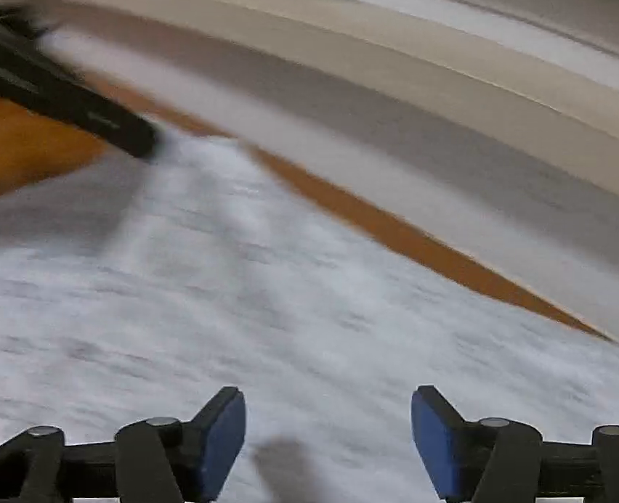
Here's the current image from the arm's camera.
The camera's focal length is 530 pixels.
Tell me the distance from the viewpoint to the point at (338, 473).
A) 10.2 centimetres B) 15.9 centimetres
B) 15.9 centimetres

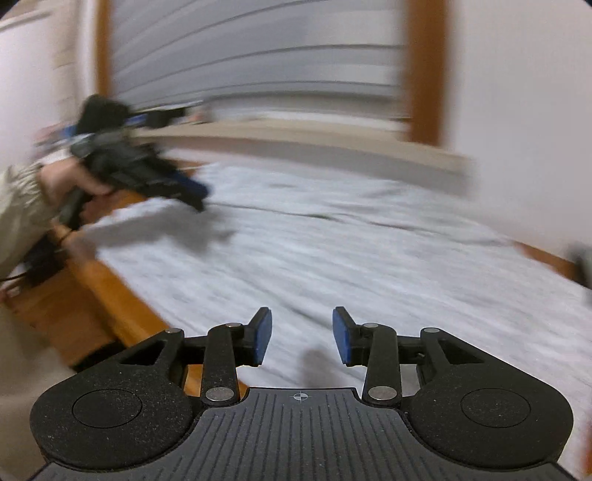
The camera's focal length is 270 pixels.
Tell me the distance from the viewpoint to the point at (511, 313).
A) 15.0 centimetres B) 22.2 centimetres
B) 22.2 centimetres

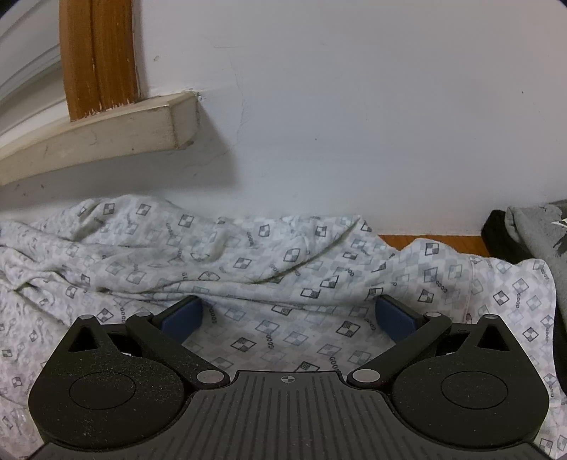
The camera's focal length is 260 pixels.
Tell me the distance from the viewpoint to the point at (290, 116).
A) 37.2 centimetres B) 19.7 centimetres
B) 19.7 centimetres

